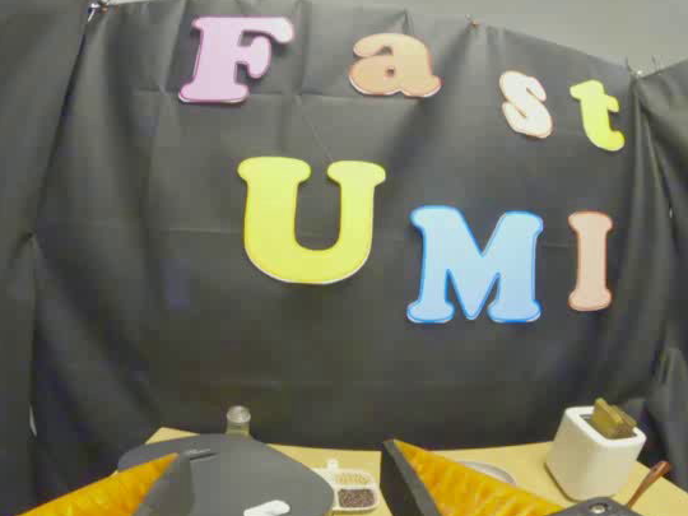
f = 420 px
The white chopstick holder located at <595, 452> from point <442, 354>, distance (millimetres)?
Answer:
~492mm
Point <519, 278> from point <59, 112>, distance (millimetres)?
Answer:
~1370mm
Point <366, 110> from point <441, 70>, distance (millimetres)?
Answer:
~288mm
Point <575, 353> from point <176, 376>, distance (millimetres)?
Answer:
~1121mm
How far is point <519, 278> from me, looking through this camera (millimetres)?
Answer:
About 1031mm from the camera.
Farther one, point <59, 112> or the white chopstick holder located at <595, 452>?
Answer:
I think point <59, 112>.
